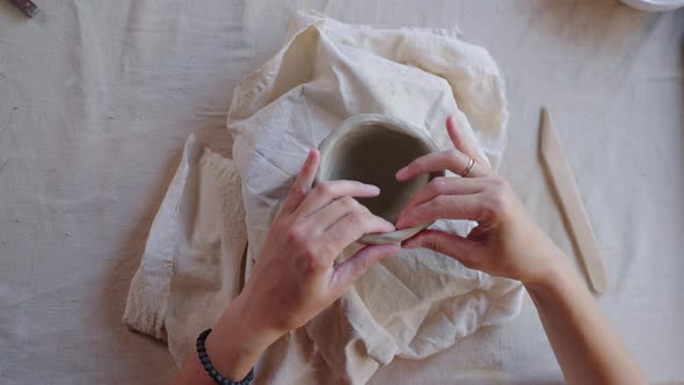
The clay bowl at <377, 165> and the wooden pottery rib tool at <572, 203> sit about 23.9 centimetres from each other.
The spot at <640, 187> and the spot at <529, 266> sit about 24.2 centimetres from each other.
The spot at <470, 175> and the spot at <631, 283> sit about 26.3 centimetres from each other.
